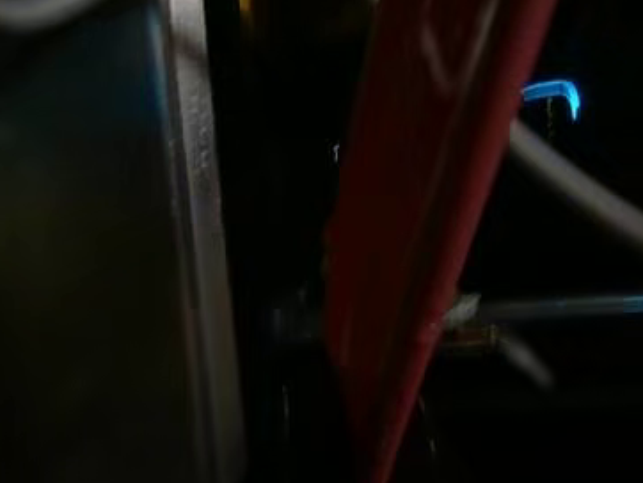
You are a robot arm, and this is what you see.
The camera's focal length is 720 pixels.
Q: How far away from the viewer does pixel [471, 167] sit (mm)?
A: It's about 59 mm away.
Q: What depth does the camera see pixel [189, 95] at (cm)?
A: I'd say 35.5 cm.
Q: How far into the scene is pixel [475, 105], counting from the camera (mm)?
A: Approximately 58 mm.
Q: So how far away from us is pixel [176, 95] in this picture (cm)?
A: Roughly 35.5 cm from the viewpoint.
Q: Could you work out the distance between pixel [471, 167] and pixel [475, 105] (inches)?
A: I get 0.2 in.
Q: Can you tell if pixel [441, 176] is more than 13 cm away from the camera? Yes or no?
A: no
